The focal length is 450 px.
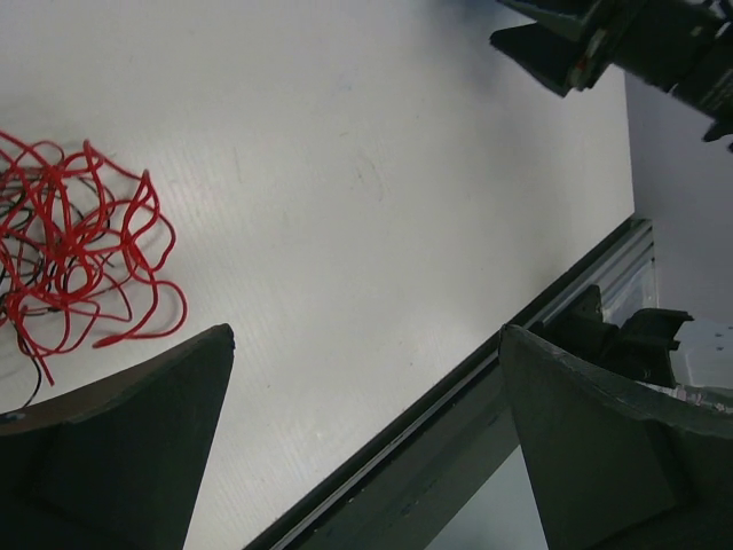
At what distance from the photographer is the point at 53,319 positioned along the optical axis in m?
0.256

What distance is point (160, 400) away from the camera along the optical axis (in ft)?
0.323

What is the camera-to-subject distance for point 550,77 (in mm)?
399

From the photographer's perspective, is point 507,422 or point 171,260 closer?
point 171,260

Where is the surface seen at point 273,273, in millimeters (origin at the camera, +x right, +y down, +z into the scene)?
(-73, -7, 340)

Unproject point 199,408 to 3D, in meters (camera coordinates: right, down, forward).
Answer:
(-0.046, 0.034, 0.120)

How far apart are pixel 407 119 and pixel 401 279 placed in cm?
14.4

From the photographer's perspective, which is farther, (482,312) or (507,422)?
(507,422)

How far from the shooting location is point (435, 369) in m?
0.470

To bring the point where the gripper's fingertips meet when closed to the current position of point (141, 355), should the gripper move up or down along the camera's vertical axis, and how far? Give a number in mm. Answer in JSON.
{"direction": "down", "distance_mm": 31}

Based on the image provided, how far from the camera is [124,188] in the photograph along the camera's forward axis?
0.888 ft

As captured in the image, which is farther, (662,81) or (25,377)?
(662,81)

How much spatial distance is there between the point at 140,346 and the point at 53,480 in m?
0.246

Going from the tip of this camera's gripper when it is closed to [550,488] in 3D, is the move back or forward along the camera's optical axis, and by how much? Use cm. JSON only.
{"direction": "back", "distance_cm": 4.1}

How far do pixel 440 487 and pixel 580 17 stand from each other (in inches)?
18.01

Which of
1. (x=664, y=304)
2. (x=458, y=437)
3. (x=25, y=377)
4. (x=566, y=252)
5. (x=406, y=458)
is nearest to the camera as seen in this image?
(x=25, y=377)

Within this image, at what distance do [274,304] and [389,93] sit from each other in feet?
0.672

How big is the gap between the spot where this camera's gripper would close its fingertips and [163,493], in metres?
0.073

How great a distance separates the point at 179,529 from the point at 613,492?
9.7 cm

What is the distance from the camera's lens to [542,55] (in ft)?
1.313

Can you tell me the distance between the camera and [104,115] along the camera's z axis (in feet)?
0.851

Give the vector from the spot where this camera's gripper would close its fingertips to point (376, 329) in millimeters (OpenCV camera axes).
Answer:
(8, 26, 262)

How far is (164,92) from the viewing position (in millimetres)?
277

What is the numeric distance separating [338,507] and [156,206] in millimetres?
313

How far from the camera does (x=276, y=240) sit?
339 millimetres

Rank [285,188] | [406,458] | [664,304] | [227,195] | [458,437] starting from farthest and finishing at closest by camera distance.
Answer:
[664,304]
[458,437]
[406,458]
[285,188]
[227,195]

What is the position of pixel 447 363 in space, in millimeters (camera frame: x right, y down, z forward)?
(83, 87, 481)
